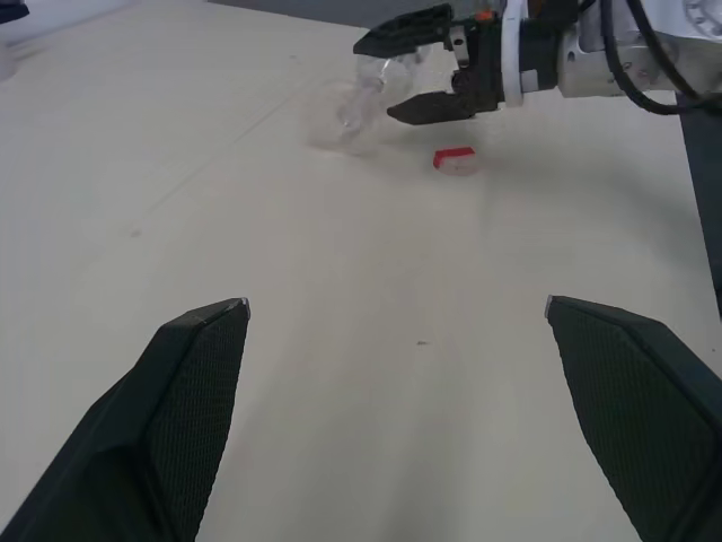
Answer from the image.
How far is the spot at (505,171) from me, looking through this camera?
Answer:
~37.7 cm
how far is it the spot at (605,366) to the spot at (505,171)
Answer:
~32.4 cm
The spot at (513,182) vs the spot at (410,19), which is nearer the lens?
Answer:
the spot at (410,19)
what depth is the spot at (589,396) at
Answer:
~8.4 cm
